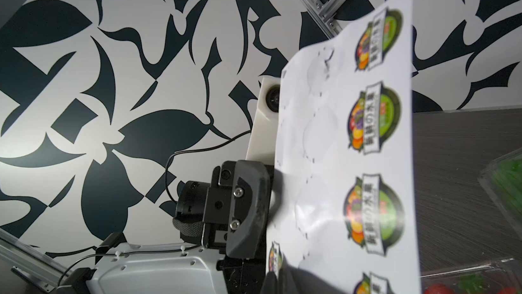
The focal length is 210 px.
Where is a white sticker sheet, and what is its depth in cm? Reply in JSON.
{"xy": [342, 220], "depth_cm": 7.6}
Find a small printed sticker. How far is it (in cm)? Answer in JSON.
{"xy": [373, 214], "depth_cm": 6.7}
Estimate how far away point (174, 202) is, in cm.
58.2
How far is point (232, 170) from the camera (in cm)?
16.7
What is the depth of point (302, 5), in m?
0.656
